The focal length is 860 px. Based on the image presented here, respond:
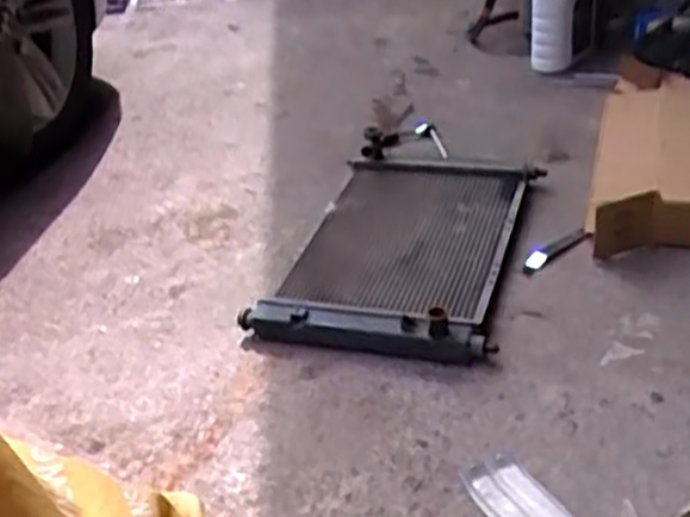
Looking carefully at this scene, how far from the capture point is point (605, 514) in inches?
41.81

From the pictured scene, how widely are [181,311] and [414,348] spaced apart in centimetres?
43.1

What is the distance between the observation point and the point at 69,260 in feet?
5.469

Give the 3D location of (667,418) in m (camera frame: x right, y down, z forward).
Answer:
(0.443, 0.220, 1.182)

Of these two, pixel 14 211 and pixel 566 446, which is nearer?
pixel 566 446

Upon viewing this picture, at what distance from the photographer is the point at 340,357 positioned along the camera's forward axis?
134.8cm

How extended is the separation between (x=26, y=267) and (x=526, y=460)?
3.328 feet

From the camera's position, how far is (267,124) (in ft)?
7.130

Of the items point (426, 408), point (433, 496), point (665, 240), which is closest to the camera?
point (433, 496)

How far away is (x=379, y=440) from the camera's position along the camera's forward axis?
47.35 inches

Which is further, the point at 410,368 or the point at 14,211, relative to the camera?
the point at 14,211

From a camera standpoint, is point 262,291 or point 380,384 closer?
point 380,384

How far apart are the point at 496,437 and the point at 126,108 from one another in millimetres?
1530

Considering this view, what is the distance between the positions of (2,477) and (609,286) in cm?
131.7

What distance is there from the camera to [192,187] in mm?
1923

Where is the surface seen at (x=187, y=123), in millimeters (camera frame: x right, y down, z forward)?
(-395, -340, 2167)

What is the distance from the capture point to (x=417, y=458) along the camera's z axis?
46.00 inches

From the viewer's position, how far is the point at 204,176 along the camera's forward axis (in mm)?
1949

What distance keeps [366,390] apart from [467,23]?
156.1 cm

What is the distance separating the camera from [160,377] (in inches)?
53.29

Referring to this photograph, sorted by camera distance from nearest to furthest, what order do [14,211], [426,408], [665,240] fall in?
[426,408], [665,240], [14,211]

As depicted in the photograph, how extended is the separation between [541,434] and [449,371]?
18.5 cm

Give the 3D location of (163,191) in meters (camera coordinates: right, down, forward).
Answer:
(-0.401, -0.149, 1.912)
